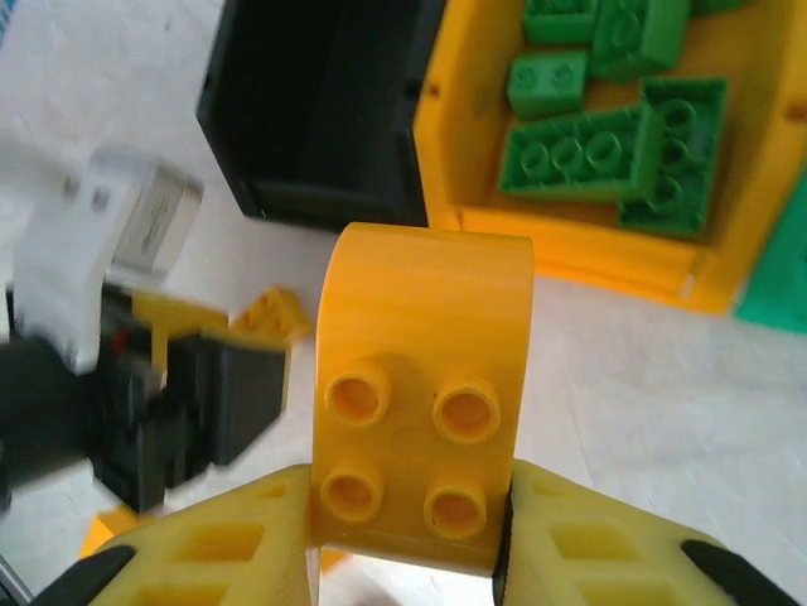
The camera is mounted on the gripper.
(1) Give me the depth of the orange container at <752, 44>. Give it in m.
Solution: Roughly 0.209 m
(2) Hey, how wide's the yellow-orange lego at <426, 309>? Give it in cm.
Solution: Roughly 3.1 cm
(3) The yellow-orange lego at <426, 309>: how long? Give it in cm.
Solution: Roughly 5.4 cm
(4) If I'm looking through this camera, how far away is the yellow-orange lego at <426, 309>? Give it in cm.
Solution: Roughly 7.4 cm
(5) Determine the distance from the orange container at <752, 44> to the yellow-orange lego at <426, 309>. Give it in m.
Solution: Roughly 0.228 m
